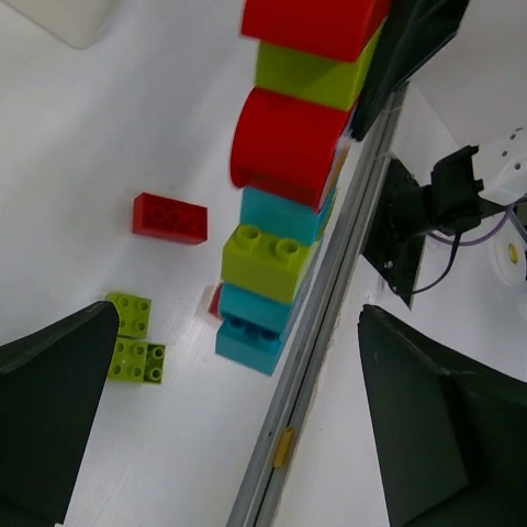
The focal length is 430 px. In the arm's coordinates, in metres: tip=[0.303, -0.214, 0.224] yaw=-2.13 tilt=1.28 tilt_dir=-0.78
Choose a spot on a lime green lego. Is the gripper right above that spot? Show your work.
Lime green lego: pixel (266, 264)
Going straight down, the gripper lands at: (64, 363)
Error right in the picture: about 0.016 m
Error up in the picture: about 0.023 m
Picture right, in the arm's axes = (cos(yaw), sin(yaw)) = (cos(-2.13), sin(-2.13)) = (-0.531, -0.848)
Picture up, in the arm's axes = (-sin(yaw), cos(yaw)) = (0.848, -0.531)
Move = error right * picture right + error up * picture up = 0.016 * (-0.531, -0.848) + 0.023 * (0.848, -0.531) = (0.011, -0.026) m
New position = tip + move = (0.303, -0.214) + (0.011, -0.026) = (0.314, -0.240) m
Length of the move = sqrt(0.011^2 + (-0.026)^2) = 0.028 m
Lined up (within 0.02 m)? 0.028 >= 0.02, so no
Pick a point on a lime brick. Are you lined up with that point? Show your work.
Lime brick: pixel (127, 367)
Going straight down, the gripper lands at: (64, 363)
Error right in the picture: about 0.042 m
Error up in the picture: about -0.001 m
Picture right, in the arm's axes = (cos(yaw), sin(yaw)) = (cos(-2.13), sin(-2.13)) = (-0.531, -0.848)
Picture up, in the arm's axes = (-sin(yaw), cos(yaw)) = (0.848, -0.531)
Move = error right * picture right + error up * picture up = 0.042 * (-0.531, -0.848) + (-0.001) * (0.848, -0.531) = (-0.023, -0.035) m
New position = tip + move = (0.303, -0.214) + (-0.023, -0.035) = (0.280, -0.249) m
Length of the move = sqrt((-0.023)^2 + (-0.035)^2) = 0.042 m
Lined up (within 0.02 m)? 0.042 >= 0.02, so no
